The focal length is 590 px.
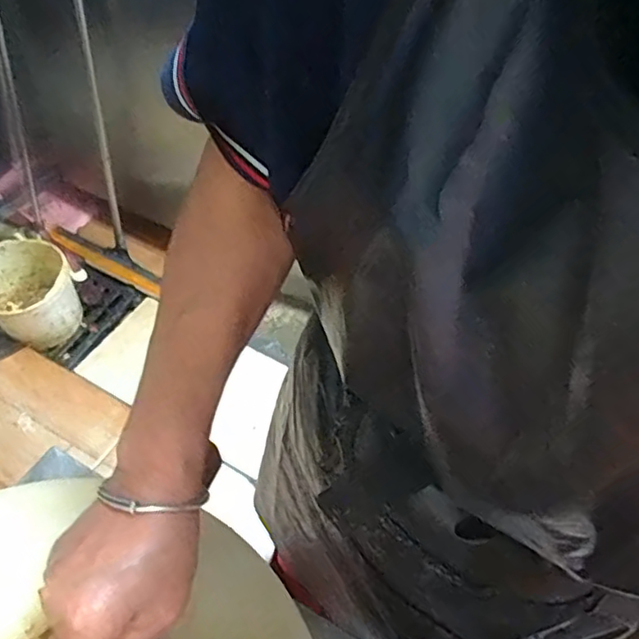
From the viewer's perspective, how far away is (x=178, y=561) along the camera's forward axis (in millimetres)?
320

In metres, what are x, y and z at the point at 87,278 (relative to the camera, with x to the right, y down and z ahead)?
(-0.656, -0.116, 1.655)

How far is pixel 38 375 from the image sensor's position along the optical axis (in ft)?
4.935

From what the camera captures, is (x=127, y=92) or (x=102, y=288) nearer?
(x=127, y=92)

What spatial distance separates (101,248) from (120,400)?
1.923 ft

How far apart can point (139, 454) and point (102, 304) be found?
1.427 m

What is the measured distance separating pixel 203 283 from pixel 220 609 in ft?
0.858

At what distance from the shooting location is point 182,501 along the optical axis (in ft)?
1.076

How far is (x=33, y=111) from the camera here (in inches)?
69.17

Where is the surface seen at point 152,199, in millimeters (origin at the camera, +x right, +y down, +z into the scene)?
(-499, -358, 1759)

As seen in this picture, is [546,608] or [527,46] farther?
[546,608]

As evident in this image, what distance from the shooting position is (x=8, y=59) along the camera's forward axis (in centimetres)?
156.3

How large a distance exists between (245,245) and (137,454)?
0.135 m

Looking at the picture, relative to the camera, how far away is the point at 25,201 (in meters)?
1.809

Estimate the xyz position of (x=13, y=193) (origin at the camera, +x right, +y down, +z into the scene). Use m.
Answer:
(-0.940, -0.386, 1.796)

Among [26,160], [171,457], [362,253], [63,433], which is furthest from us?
[26,160]

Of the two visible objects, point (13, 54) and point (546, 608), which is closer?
point (546, 608)

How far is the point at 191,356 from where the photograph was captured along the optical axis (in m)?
0.336

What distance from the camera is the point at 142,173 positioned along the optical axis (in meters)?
1.690

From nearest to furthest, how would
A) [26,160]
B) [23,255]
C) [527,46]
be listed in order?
[527,46], [23,255], [26,160]

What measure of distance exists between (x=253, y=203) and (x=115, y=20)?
1286 mm

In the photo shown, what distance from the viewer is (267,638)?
0.437m

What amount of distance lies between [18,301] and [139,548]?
1.504 m
